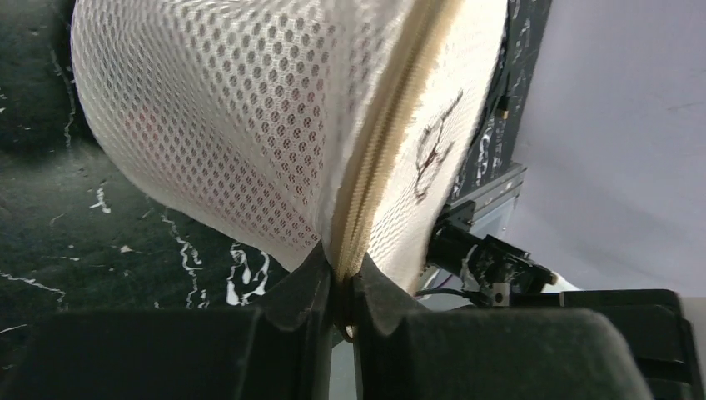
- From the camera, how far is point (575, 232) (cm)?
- 63 cm
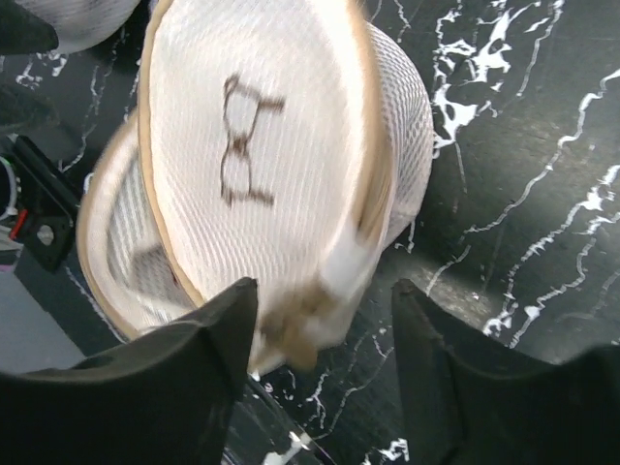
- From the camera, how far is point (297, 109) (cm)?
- 15 cm
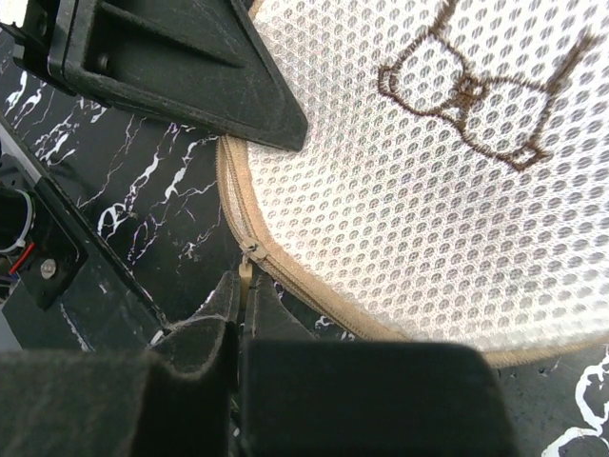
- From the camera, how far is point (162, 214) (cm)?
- 34 cm
